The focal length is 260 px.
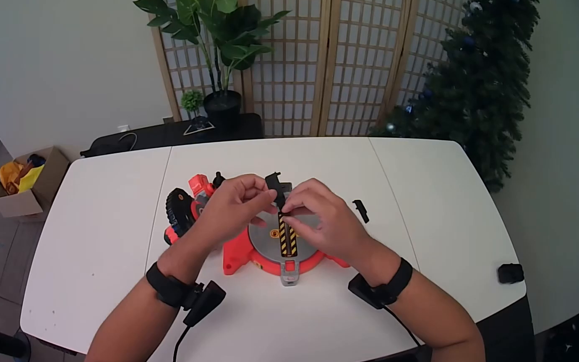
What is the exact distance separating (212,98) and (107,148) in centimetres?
62.8

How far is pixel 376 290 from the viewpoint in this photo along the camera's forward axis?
1.110 feet

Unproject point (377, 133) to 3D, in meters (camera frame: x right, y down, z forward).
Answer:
(0.467, -0.257, 1.299)

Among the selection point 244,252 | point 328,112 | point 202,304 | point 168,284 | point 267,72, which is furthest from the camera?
point 328,112

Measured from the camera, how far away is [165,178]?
0.627 metres

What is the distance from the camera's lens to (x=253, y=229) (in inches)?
19.49

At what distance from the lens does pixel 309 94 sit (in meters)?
1.303

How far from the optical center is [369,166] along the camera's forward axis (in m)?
0.696

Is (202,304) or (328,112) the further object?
(328,112)

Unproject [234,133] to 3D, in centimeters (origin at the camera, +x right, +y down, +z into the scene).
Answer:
(-26.4, -23.6, 122.7)

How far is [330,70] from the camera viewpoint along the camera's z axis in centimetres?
119.5

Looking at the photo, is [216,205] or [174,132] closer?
[216,205]

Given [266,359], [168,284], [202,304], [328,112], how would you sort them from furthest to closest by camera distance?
[328,112] > [266,359] > [202,304] > [168,284]

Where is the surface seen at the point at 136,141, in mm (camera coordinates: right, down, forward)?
(-787, -220, 1162)

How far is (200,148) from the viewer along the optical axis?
733 millimetres

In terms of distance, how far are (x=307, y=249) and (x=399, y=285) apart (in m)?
0.204

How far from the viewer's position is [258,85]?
4.053 feet

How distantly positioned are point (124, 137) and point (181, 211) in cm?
110.5

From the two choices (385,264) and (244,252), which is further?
(244,252)

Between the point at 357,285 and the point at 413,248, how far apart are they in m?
0.246

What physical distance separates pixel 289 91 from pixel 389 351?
120.1 cm

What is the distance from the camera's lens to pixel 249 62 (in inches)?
41.92

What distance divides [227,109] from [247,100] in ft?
0.546
